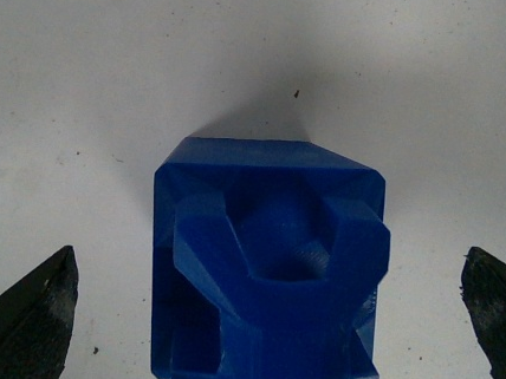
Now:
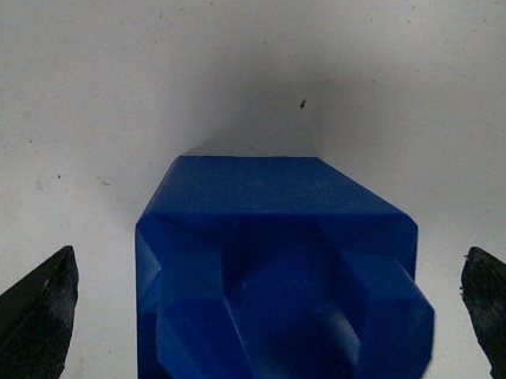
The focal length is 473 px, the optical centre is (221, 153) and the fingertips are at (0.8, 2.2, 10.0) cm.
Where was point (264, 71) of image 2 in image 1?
[263, 64]
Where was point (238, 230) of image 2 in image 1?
[239, 179]
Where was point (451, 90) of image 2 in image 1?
[428, 85]
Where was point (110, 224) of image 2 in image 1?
[122, 197]
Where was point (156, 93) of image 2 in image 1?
[167, 81]
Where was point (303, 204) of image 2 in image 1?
[292, 162]
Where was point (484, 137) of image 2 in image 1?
[457, 127]
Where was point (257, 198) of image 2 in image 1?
[254, 158]
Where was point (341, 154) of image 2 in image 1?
[329, 138]
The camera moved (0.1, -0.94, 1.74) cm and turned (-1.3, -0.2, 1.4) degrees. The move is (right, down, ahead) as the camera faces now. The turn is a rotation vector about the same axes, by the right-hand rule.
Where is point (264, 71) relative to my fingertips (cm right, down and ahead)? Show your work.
In image 1: (263, 64)
Lens distortion: small
Without the rotation = (263, 64) rotated by (1.3, 0.2, -1.4) degrees = (263, 52)
Parallax in y = 52 − 71 = -19 px
Pixels from centre = 52 − 153 = -101 px
Depth = (focal length × move down − pixels from centre × move ahead) ÷ parallax = (473 × (-0.94) − (-101) × 1.74) ÷ (-19) = (-444.62 − (-175.74)) ÷ (-19) = -268.88 ÷ (-19) = 14.2 cm
Right of the camera = (x − centre x) × depth ÷ focal length = (264 − 221) × 14.2 ÷ 473 = 1.3 cm
Down from the camera = (y − centre y) × depth ÷ focal length = (71 − 153) × 14.2 ÷ 473 = -2.5 cm
Offset = (right, down, depth) − fingertips = (1.3, -2.5, 14.2) − (0.8, 2.2, 10.0) = (0.5, -4.7, 4.2) cm
Would closing now pinch that exact spot? no
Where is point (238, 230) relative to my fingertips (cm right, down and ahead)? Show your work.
In image 1: (239, 179)
Lens distortion: small
Without the rotation = (239, 179) rotated by (1.3, 0.2, -1.4) degrees = (241, 168)
Parallax in y = 168 − 230 = -62 px
Pixels from centre = 168 − 153 = 15 px
Depth = (focal length × move down − pixels from centre × move ahead) ÷ parallax = (473 × (-0.94) − 15 × 1.74) ÷ (-62) = (-444.62 − 26.1) ÷ (-62) = -470.72 ÷ (-62) = 7.6 cm
Right of the camera = (x − centre x) × depth ÷ focal length = (238 − 221) × 7.6 ÷ 473 = 0.3 cm
Down from the camera = (y − centre y) × depth ÷ focal length = (230 − 153) × 7.6 ÷ 473 = 1.2 cm
Offset = (right, down, depth) − fingertips = (0.3, 1.2, 7.6) − (0.8, 2.2, 10.0) = (-0.5, -1.0, -2.4) cm
Would closing now pinch that exact spot? no
